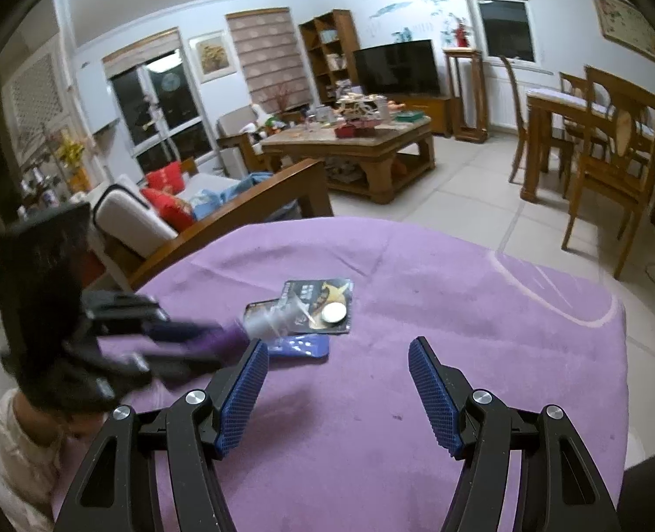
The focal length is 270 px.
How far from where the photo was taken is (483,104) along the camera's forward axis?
2.377m

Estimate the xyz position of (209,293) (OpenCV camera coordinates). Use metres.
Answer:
(-0.132, 0.029, 0.282)

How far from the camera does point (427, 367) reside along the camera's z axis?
0.093 meters

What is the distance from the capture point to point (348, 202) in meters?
1.989

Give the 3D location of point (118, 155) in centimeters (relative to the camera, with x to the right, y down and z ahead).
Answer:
(-270.6, -147.1, 248.7)

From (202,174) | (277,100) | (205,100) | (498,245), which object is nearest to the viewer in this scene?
(498,245)

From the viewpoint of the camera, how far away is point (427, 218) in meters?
1.601

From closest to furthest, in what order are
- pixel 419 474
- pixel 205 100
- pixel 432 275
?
pixel 419 474 → pixel 432 275 → pixel 205 100

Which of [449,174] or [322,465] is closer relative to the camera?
[322,465]

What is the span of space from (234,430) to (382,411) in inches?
3.88

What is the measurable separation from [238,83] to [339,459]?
169.52 inches

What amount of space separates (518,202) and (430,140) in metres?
0.926

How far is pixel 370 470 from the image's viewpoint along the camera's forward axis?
0.120 metres

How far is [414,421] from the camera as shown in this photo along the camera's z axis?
0.137 meters

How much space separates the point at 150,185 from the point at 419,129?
8.195 ft

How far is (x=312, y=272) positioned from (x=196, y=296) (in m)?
0.140

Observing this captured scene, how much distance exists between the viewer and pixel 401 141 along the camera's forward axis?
172.0cm

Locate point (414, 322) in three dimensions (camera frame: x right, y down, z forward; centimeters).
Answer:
(6.5, 4.2, 19.3)

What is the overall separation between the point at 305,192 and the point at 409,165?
1.342m

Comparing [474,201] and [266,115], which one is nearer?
[474,201]

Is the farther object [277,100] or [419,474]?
[277,100]

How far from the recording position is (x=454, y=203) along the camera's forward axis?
1.674 m

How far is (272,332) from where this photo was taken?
0.714 feet
